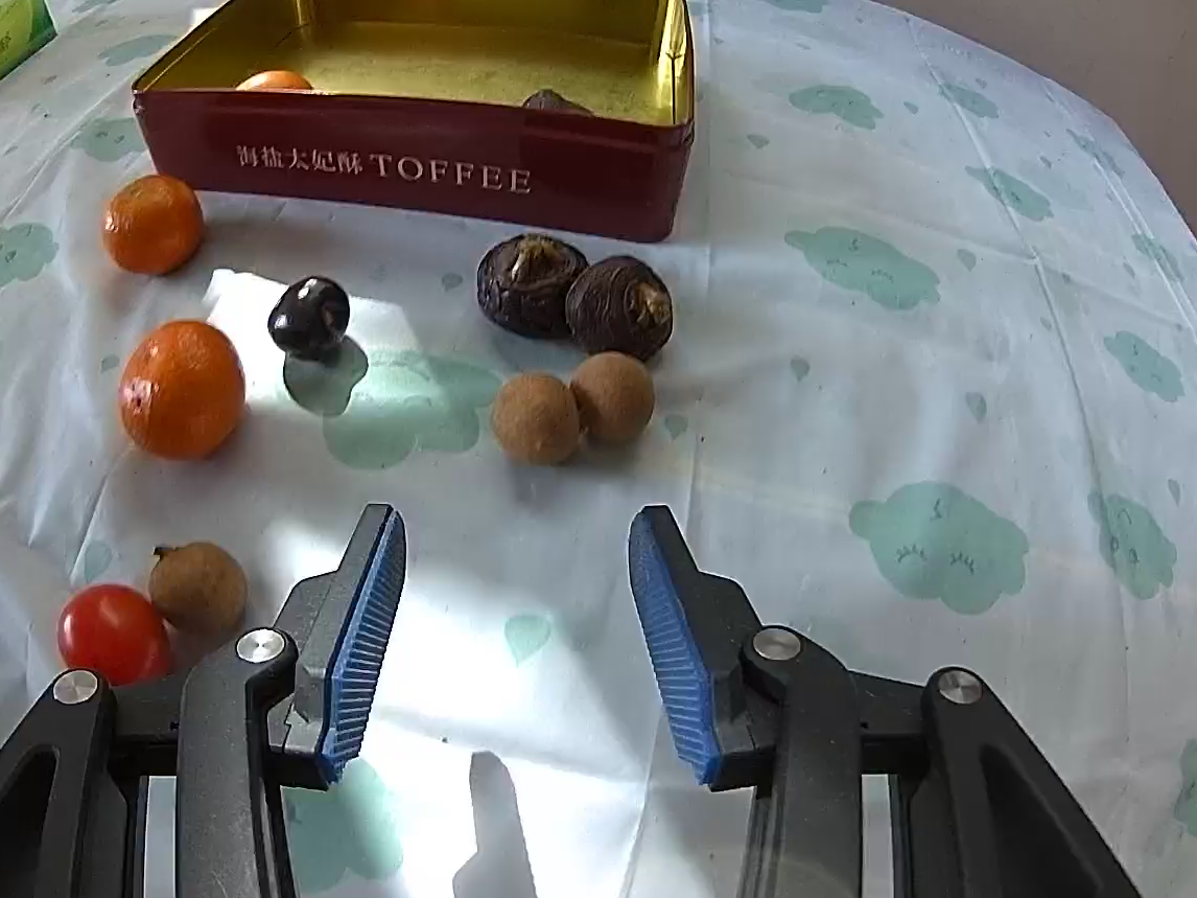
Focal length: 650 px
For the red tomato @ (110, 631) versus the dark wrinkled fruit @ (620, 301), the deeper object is the dark wrinkled fruit.
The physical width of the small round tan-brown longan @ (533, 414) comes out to 0.024 m.
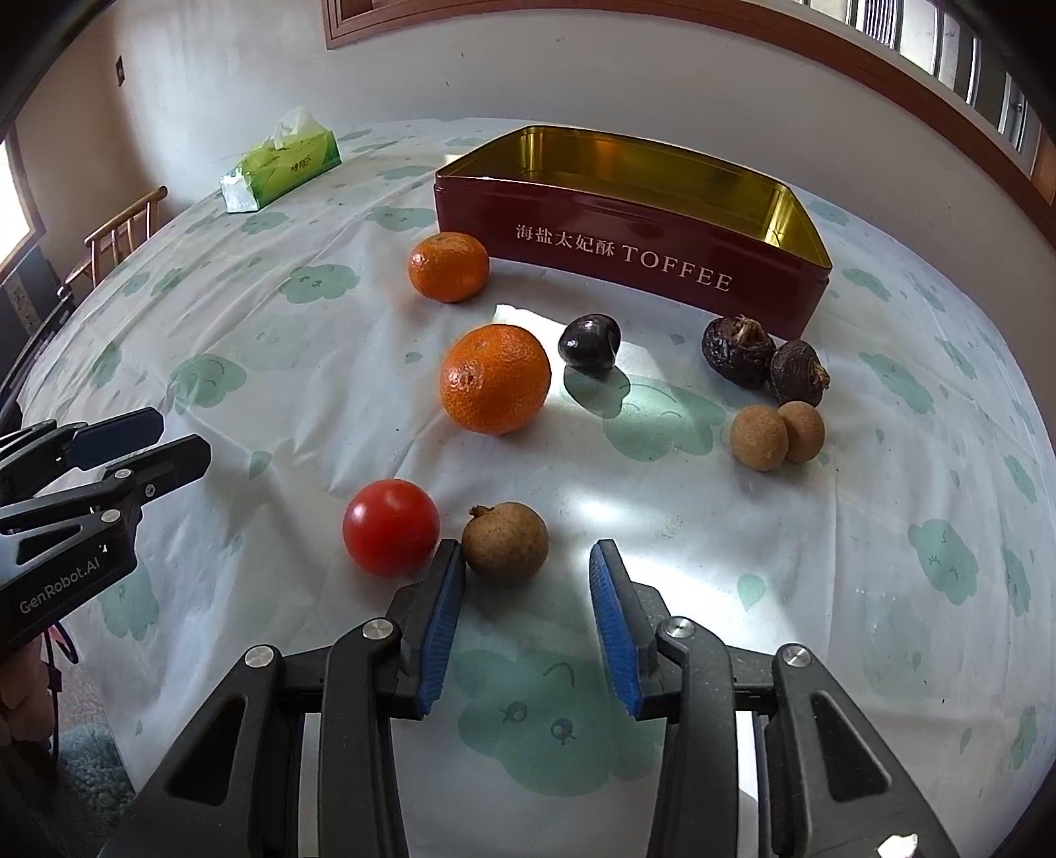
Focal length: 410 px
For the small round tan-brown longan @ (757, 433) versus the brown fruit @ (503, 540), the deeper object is the small round tan-brown longan.
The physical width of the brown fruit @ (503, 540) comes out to 0.024 m.
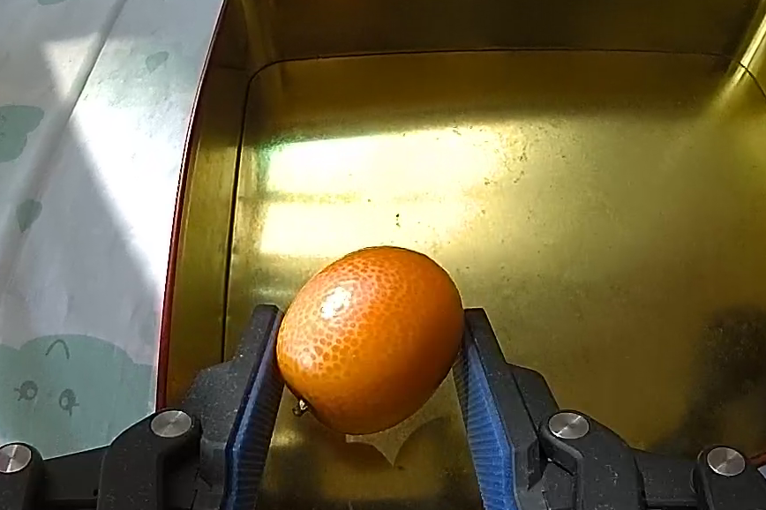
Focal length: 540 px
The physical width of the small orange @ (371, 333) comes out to 0.038 m.
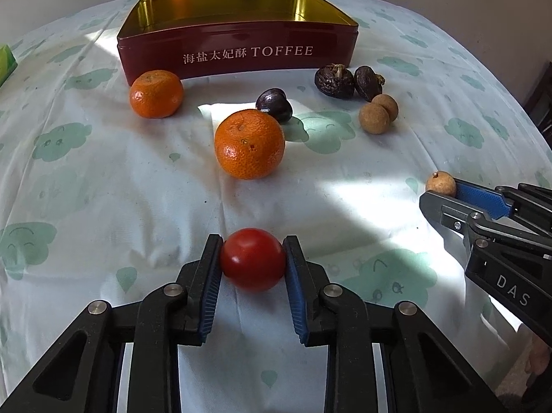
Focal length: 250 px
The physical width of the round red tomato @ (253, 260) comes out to 0.028 m.
